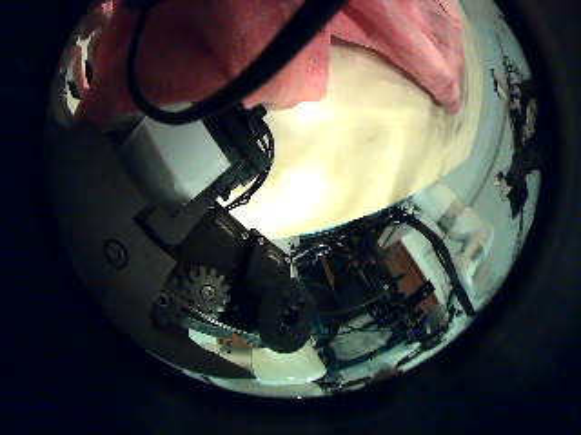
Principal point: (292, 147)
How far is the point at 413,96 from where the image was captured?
0.430 ft

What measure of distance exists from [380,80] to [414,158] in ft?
0.511

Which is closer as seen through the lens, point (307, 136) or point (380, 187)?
point (307, 136)

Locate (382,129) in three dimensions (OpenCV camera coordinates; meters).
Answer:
(0.104, -0.020, 0.142)

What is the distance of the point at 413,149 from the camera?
0.169 m

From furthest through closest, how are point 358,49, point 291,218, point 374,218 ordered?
point 374,218 > point 291,218 > point 358,49

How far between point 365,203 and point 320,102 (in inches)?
7.11

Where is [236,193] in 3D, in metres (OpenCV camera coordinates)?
(-0.062, 0.052, 0.142)

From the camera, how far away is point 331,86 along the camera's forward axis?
11.3 cm

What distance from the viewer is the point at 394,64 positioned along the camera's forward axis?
0.111 meters

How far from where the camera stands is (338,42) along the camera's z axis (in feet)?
0.317

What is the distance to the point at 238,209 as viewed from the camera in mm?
154

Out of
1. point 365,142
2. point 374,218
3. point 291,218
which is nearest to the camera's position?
point 365,142

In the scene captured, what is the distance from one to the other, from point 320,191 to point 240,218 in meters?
0.110

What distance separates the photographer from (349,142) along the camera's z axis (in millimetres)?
141

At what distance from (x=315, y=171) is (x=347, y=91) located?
89 millimetres

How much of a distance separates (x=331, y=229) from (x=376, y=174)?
201 millimetres

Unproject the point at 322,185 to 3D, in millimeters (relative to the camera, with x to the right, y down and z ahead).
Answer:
(36, 47, 160)

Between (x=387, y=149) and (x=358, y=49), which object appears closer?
(x=358, y=49)

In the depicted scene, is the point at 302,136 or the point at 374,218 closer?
the point at 302,136

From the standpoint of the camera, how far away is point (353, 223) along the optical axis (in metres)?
0.298

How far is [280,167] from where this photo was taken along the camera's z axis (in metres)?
0.139

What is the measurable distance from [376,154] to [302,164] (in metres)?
0.097
